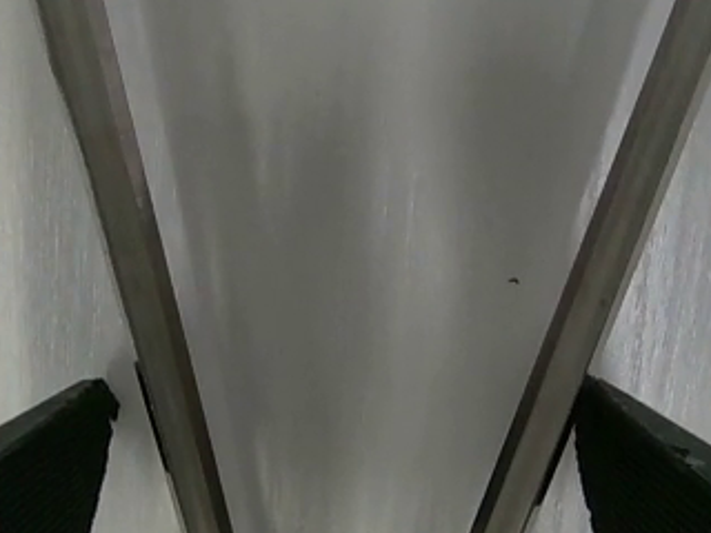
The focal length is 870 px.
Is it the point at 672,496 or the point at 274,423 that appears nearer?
the point at 672,496

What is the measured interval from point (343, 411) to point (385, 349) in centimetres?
1.3

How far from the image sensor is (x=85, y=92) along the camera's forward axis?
13.7cm

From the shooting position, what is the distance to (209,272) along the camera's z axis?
14.4 centimetres

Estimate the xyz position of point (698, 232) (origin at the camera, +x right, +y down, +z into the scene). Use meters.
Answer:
(0.056, -0.006, 0.142)

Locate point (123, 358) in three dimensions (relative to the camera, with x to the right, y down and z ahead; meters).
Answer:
(-0.040, 0.016, 0.148)

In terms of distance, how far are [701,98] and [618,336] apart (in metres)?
0.04

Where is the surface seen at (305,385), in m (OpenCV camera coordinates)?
(-0.009, 0.020, 0.149)

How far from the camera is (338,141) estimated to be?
0.14 meters

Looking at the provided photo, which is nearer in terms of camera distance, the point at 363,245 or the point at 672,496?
the point at 672,496

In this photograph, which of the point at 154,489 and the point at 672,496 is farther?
the point at 154,489

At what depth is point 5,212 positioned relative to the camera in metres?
0.14

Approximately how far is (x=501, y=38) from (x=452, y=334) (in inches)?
1.91

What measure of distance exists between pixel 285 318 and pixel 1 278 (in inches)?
1.88

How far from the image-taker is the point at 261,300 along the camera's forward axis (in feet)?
0.48

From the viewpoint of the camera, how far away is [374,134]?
138 millimetres

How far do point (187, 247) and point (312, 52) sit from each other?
1.47 inches

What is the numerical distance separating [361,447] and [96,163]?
0.07 meters

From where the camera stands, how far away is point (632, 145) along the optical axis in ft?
0.46

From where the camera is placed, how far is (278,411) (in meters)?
0.15

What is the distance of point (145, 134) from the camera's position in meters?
0.14
